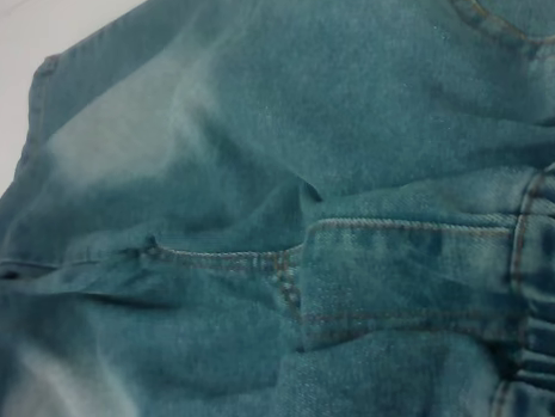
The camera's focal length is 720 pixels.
Report the depth difference of the spot at pixel column 117, row 123 with respect to the spot at pixel column 493, row 336. [millimetres] Answer: I'd say 229 mm.
Report the depth difference of the spot at pixel column 103, row 78 with respect to the spot at pixel column 483, row 71. [millimetres] Answer: I'd say 247 mm.
I want to know how far the spot at pixel column 361, row 179 is from the camera. [millimetres] Answer: The camera is 277 mm from the spot at pixel column 361, row 179.
Length of the straight line joining the spot at pixel column 493, row 336 and the spot at pixel column 103, row 78? [millimetres] Answer: Roughly 364 mm.
The spot at pixel column 365, row 378 — depth? [millimetres] Answer: Around 250 mm.
